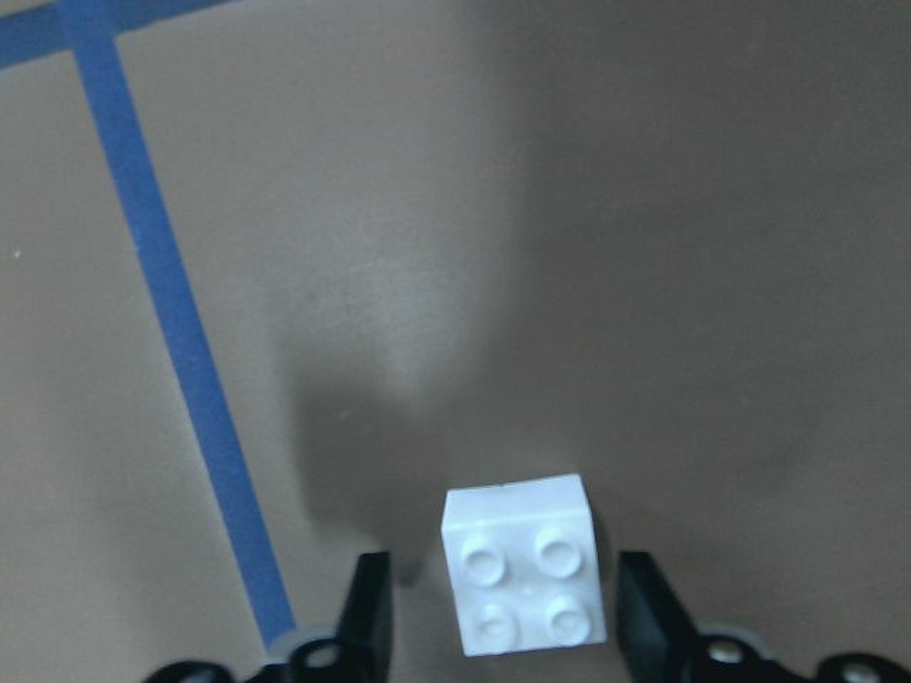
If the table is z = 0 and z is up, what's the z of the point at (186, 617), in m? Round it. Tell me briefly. Relative to the table, the height of the point at (186, 617) is 0.00 meters.
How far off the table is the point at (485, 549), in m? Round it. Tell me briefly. Relative to the table, the height of the point at (485, 549) is 0.02 meters.
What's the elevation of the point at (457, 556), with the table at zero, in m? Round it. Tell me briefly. Measured up from the table, the point at (457, 556) is at 0.02 meters.
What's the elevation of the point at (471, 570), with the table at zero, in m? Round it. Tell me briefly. The point at (471, 570) is 0.02 meters above the table.
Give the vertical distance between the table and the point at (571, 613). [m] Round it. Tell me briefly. The point at (571, 613) is 0.02 meters above the table.
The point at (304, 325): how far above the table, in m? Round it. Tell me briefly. Relative to the table, the height of the point at (304, 325) is 0.00 meters.
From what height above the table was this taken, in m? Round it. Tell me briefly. The lens's height over the table is 0.15 meters.
